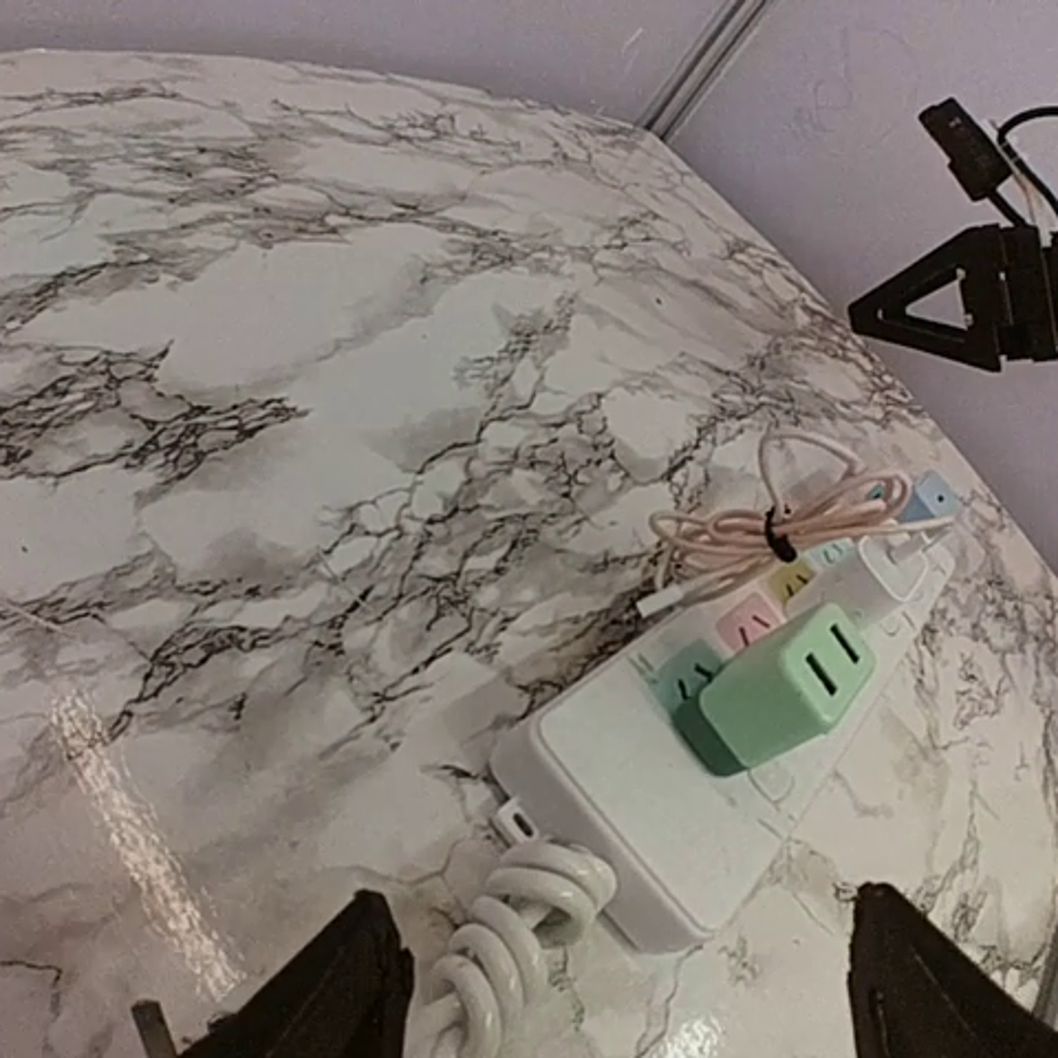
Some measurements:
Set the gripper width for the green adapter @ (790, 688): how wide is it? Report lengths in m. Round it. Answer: about 0.03 m
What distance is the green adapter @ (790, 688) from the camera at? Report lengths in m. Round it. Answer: about 0.18 m
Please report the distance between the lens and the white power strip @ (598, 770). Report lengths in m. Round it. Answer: about 0.19 m
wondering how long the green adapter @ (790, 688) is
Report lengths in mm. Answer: about 58 mm
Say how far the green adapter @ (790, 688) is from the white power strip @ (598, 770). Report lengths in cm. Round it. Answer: about 5 cm
